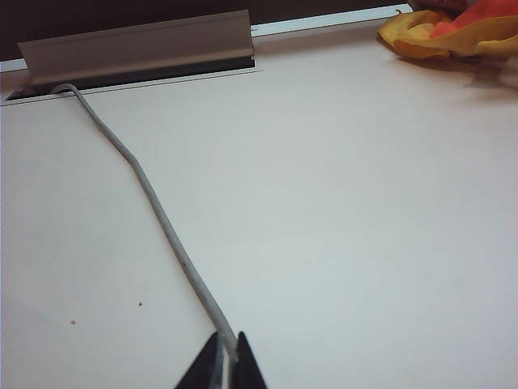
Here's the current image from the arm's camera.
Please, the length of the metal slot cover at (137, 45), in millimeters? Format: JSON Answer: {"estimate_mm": 372}
